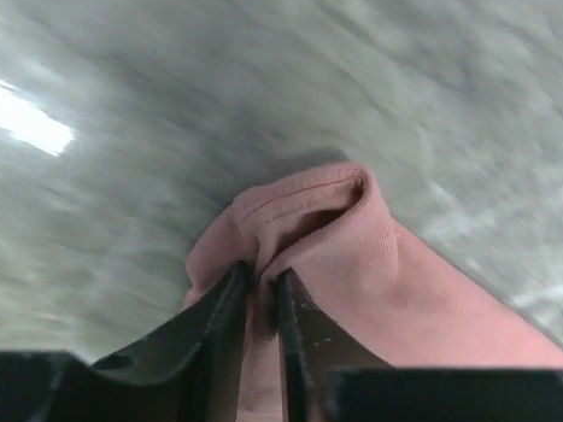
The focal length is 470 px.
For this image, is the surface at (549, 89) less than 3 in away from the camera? No
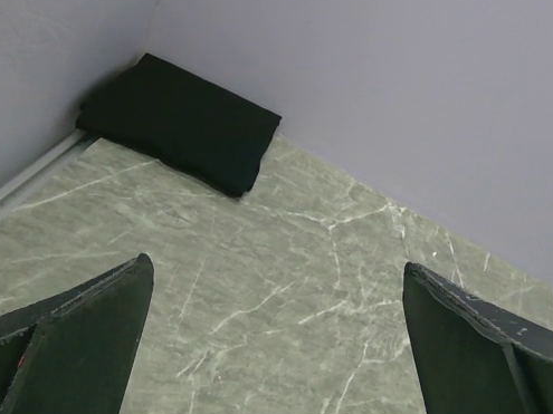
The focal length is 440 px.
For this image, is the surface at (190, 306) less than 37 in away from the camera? Yes
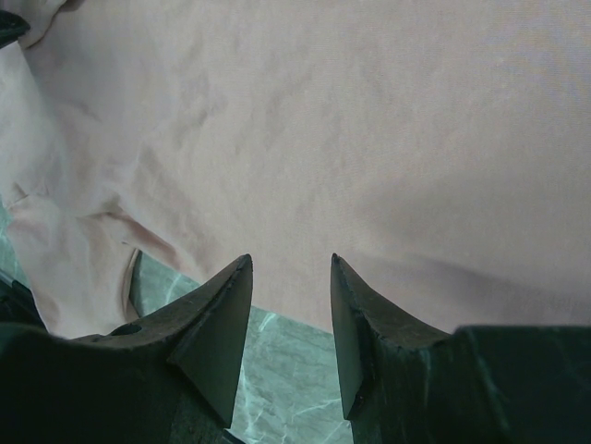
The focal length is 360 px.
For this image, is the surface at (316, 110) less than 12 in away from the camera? Yes
